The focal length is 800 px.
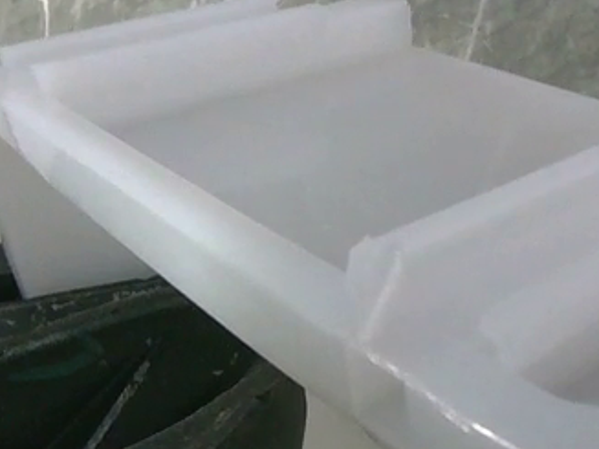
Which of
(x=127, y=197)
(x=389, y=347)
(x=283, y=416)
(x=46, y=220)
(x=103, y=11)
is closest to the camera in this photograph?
(x=389, y=347)

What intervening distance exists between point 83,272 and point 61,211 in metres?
0.015

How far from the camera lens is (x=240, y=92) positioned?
0.458 ft

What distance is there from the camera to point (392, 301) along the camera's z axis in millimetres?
69

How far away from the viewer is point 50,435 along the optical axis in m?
0.170

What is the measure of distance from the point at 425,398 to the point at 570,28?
14.9 cm

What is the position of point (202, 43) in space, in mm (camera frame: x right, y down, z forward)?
(-15, -29, 137)

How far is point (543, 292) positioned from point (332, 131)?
0.057 metres

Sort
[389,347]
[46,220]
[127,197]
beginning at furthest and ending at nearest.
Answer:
[46,220] → [127,197] → [389,347]

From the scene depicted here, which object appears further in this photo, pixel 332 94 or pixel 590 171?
pixel 332 94

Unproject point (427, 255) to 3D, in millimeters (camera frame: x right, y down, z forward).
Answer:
(12, 3, 71)

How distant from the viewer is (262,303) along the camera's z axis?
0.261 feet

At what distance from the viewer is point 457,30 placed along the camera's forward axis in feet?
0.686

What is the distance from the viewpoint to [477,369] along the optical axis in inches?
2.47

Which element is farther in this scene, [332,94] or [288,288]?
[332,94]

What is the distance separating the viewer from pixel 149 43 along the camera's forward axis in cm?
13.3

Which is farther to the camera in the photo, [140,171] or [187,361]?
[187,361]

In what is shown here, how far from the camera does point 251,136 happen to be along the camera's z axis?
4.83 inches

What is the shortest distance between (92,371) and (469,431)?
0.125 meters

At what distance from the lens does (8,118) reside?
128 millimetres

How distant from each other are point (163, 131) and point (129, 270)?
2.13 inches

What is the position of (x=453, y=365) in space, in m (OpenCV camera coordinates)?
(0.013, 0.012, 0.064)
